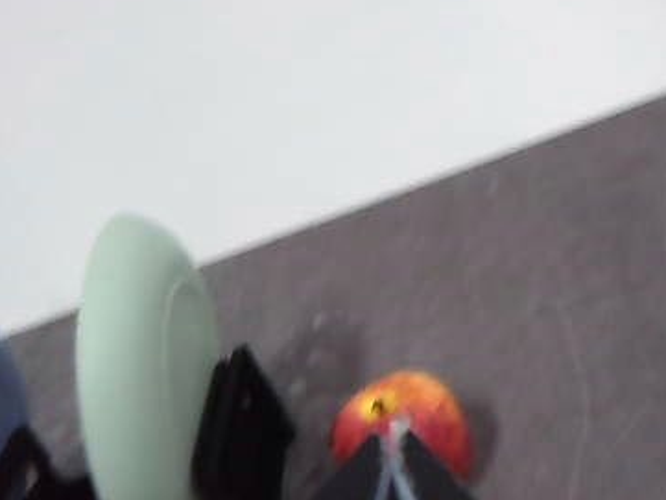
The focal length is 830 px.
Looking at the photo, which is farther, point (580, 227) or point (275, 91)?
point (275, 91)

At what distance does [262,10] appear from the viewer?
75.2cm

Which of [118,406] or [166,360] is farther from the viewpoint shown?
[166,360]

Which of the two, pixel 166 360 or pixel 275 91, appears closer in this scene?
pixel 166 360

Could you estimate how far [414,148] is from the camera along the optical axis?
799 mm

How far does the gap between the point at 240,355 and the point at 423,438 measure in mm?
149

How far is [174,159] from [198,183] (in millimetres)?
32

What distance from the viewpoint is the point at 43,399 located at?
750 mm

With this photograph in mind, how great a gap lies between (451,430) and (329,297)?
27.7cm

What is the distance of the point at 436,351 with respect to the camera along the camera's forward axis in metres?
0.574

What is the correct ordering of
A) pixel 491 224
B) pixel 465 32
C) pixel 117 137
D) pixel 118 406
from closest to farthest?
pixel 118 406, pixel 491 224, pixel 465 32, pixel 117 137

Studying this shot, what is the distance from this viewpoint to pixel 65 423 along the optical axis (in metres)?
0.700

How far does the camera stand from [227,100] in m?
0.790

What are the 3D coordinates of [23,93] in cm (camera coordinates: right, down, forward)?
(-28.4, -14.4, 80.3)

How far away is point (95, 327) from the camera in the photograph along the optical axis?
1.282 ft

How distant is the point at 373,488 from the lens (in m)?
0.107

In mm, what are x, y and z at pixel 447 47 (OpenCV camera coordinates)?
(103, -183, 754)

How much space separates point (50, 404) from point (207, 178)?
0.835 ft

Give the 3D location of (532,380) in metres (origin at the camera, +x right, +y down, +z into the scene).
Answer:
(0.124, 0.082, 0.508)

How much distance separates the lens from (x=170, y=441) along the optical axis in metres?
0.425

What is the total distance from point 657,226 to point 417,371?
206mm

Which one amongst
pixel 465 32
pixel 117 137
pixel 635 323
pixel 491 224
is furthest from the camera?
pixel 117 137

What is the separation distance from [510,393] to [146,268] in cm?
23.2
